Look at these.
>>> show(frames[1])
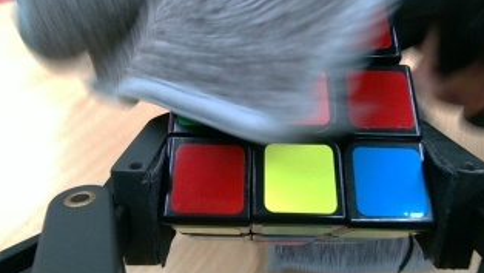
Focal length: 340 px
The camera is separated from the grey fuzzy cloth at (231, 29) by 0.081 meters.
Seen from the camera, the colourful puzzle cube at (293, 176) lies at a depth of 0.082 meters.
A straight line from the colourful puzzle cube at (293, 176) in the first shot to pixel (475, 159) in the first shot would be 0.042 meters long.
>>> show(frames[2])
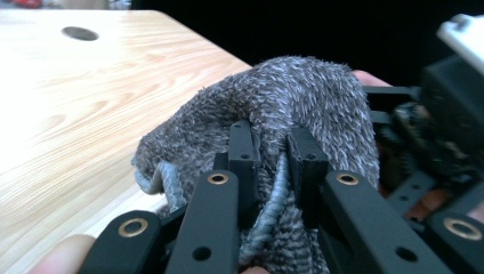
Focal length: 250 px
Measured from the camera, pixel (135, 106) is 0.306 meters away.
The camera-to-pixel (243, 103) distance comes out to 0.109 meters.
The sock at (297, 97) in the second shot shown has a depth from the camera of 0.108 meters.
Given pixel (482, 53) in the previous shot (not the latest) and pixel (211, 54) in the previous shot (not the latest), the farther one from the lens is pixel (482, 53) in the previous shot (not the latest).
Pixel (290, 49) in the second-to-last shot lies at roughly 0.079 meters from the camera.
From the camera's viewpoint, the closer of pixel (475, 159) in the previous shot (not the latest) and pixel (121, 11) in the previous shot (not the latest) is pixel (475, 159) in the previous shot (not the latest).
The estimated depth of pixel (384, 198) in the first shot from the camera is 0.079 meters.
